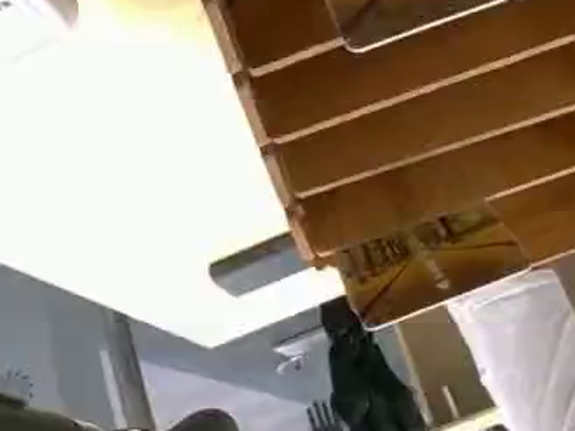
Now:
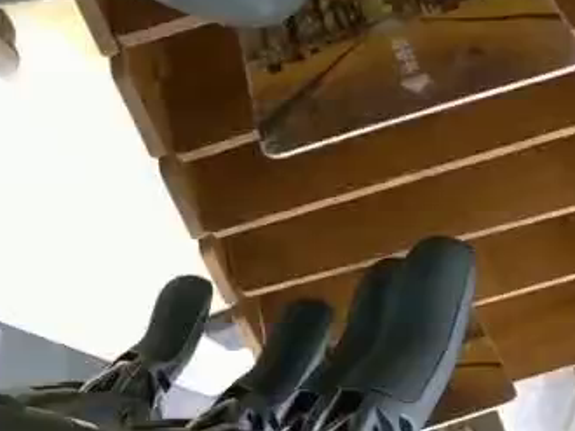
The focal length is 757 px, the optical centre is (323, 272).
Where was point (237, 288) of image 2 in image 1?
[293, 191]
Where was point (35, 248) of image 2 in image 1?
[64, 196]
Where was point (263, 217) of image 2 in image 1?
[318, 123]
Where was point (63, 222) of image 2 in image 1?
[90, 170]
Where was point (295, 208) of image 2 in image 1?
[343, 114]
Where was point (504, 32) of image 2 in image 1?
out of view
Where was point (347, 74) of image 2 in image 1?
out of view
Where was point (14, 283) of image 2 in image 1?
[41, 233]
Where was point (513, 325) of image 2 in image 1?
[519, 217]
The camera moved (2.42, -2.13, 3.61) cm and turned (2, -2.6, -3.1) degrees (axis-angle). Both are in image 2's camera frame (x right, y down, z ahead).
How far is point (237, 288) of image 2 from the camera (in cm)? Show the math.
Same point in image 1: (293, 191)
Lens distortion: small
Corrected for the turn = (293, 191) rotated by (-2, 2.6, 3.1) degrees = (331, 217)
Disparity in x = 331 - 237 = 94 px
Pixels from centre = 331 - 323 = 8 px
Depth = (focal length · move right - pixels from centre · move ahead) / disparity = (757 · 2.42 - 8 · 3.61) / 94 = (1831.94 - 28.88) / 94 = 1803.06 / 94 = 19.2 cm
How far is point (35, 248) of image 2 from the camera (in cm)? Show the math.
Same point in image 1: (64, 196)
Lens distortion: small
Corrected for the turn = (64, 196) rotated by (-2, 2.6, 3.1) degrees = (106, 211)
Disparity in x = 106 - 35 = 71 px
Pixels from centre = 106 - 323 = -217 px
Depth = (focal length · move right - pixels from centre · move ahead) / disparity = (757 · 2.42 - (-217) · 3.61) / 71 = (1831.94 - (-783.37)) / 71 = 2615.31 / 71 = 36.8 cm
